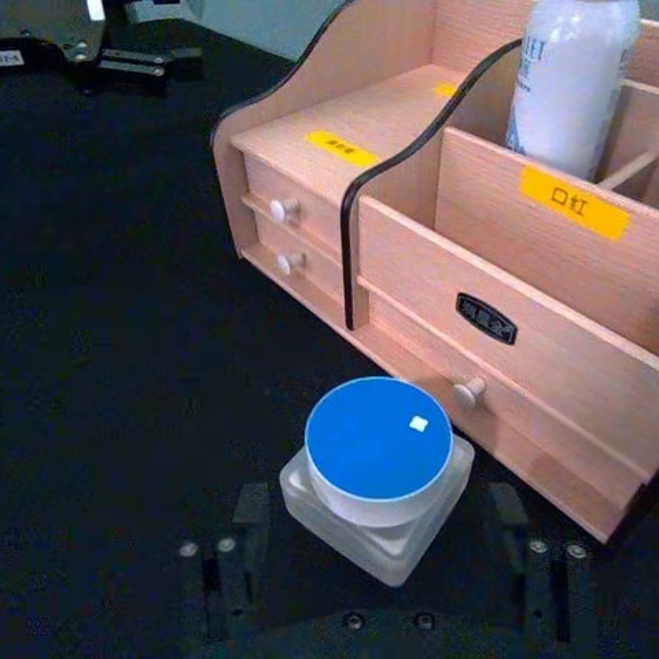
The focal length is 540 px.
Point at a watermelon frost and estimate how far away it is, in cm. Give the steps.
Pixel: (379, 445)
Edges: (327, 543), (427, 393)
Size in pixels = sqrt((427 - 327)**2 + (543 - 393)**2) = 180 px
Real size ~ 7.1 cm
Depth = focal length * real size / size in pixels = 540 * 7.1 / 180 = 21.3 cm
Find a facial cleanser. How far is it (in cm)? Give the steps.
Pixel: (574, 76)
Edges: (519, 62), (619, 92)
Size in pixels = sqrt((619 - 519)**2 + (92 - 62)**2) = 104 px
Real size ~ 4.3 cm
Depth = focal length * real size / size in pixels = 540 * 4.3 / 104 = 22.3 cm
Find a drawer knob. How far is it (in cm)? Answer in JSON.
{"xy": [468, 391], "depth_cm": 24.5}
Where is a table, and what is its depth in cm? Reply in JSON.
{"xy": [83, 345], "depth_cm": 31.4}
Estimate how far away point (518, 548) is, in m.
0.138
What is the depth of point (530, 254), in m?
0.259
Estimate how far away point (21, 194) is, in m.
0.435
